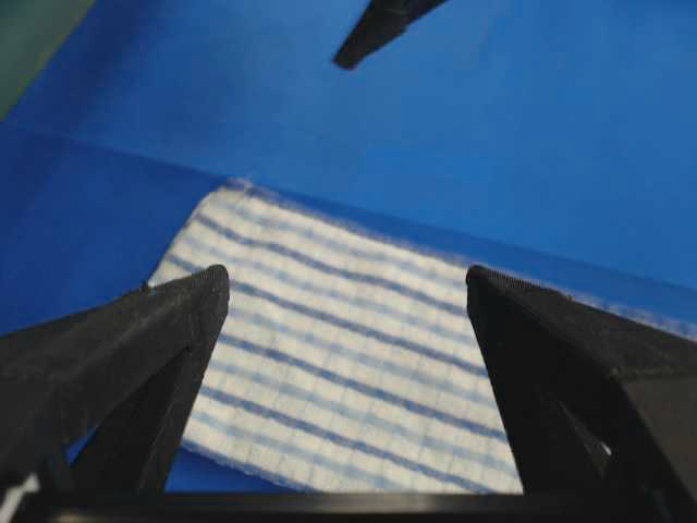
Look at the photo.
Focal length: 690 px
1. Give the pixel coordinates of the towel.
x=349, y=339
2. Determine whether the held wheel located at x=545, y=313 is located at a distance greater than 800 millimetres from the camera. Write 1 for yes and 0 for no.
Can't see any held wheel.
